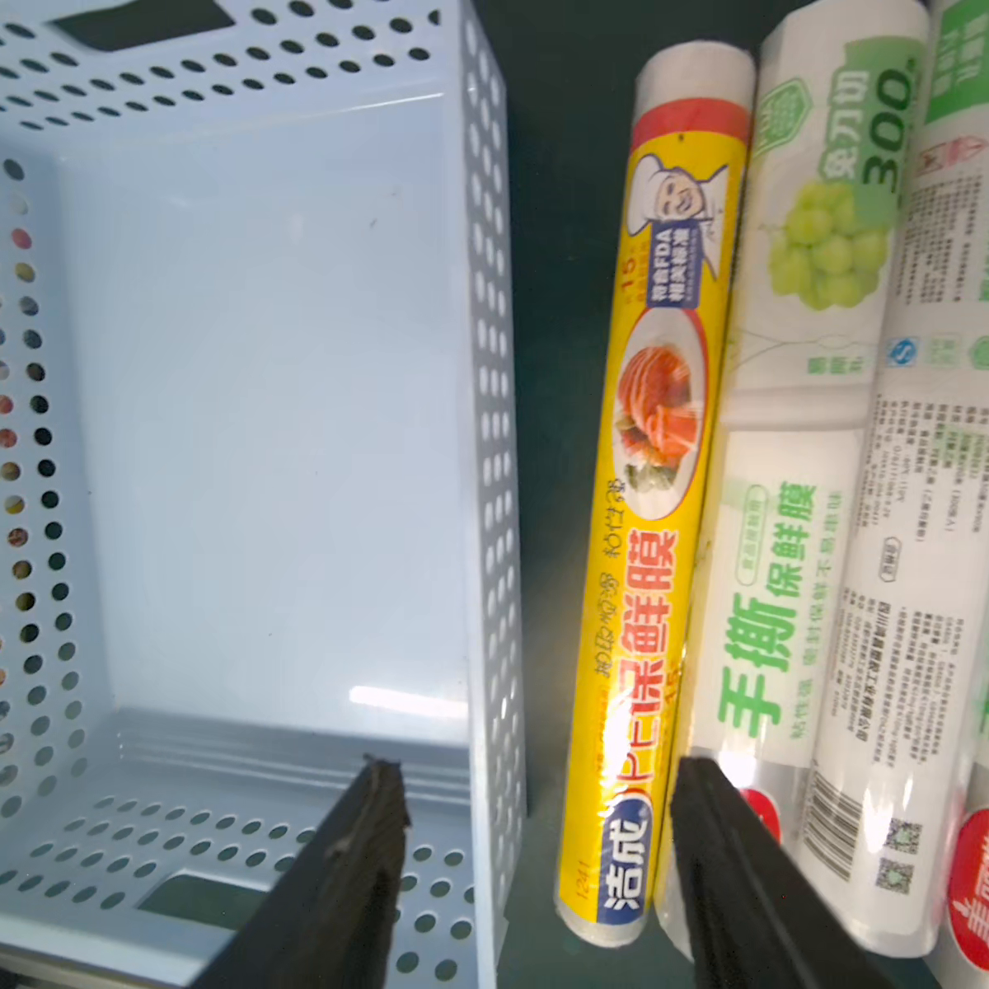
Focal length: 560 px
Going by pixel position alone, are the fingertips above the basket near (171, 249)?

no

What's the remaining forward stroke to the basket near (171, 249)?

225mm

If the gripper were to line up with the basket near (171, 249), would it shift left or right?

left

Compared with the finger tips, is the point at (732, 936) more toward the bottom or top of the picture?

bottom

